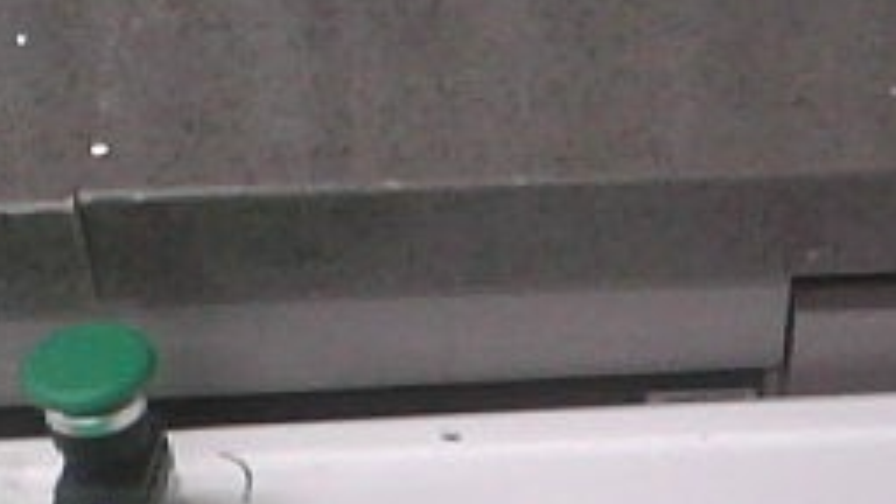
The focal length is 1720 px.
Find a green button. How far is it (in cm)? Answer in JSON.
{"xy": [85, 372], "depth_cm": 49.5}
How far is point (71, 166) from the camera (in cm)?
54.7
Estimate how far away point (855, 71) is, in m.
0.589
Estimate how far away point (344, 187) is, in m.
0.535
